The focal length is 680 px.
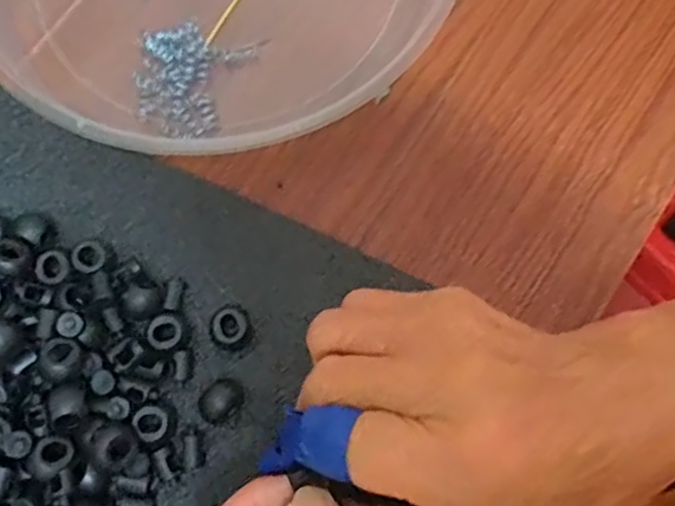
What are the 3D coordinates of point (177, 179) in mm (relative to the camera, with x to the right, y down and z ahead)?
(-71, -33, 300)

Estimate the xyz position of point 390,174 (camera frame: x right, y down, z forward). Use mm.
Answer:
(24, -36, 313)

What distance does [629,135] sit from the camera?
1.043 ft

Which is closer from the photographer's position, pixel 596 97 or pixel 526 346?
pixel 526 346

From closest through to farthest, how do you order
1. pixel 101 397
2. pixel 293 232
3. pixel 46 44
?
pixel 101 397 < pixel 293 232 < pixel 46 44

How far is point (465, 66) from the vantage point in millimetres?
324

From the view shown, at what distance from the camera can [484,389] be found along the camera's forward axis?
0.610 feet

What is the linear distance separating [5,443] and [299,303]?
12.3 cm

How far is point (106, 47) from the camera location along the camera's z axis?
12.94 inches

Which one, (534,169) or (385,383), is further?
(534,169)

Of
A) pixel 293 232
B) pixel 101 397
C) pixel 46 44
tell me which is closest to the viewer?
pixel 101 397

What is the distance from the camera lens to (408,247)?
0.30 meters

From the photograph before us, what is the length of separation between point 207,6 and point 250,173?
0.09 metres

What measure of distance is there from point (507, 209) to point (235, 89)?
0.453ft

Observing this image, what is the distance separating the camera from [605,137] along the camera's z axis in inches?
12.48

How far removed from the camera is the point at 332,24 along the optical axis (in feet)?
1.08

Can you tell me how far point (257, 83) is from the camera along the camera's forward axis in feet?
1.06

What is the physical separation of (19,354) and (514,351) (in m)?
0.19

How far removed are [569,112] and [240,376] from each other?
19.2 centimetres

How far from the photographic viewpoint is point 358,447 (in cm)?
19.3

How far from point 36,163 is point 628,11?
0.935ft

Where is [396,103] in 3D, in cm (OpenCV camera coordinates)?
(2.8, -7.0, 32.0)

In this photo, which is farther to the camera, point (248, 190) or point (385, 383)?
point (248, 190)
